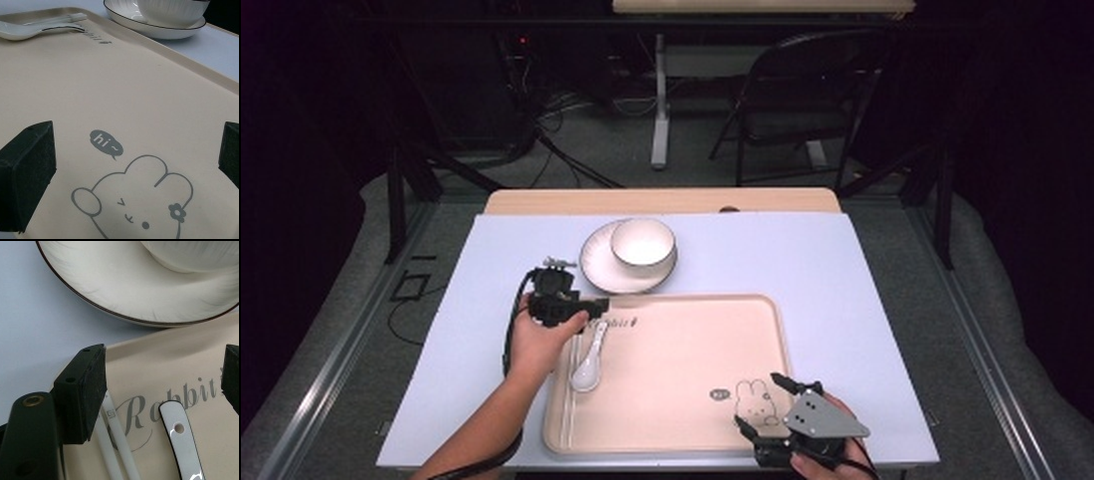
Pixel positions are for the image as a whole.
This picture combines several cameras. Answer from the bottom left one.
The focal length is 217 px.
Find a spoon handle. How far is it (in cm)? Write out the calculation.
Pixel: (183, 439)
Edges: (172, 444), (194, 438)
Size in the image = √((194 − 172)² + (444 − 438)²) = 23 px
Physical size ≈ 1.6 cm
Distance from the camera = focal length × physical size ÷ size in the image = 217 × 1.6 ÷ 23 = 15.1 cm
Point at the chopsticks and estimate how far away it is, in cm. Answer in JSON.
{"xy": [122, 442], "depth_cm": 13.5}
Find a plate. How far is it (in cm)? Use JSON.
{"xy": [138, 296], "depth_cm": 17.5}
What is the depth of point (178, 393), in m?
0.155
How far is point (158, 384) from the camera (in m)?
0.154
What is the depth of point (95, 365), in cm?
8.7
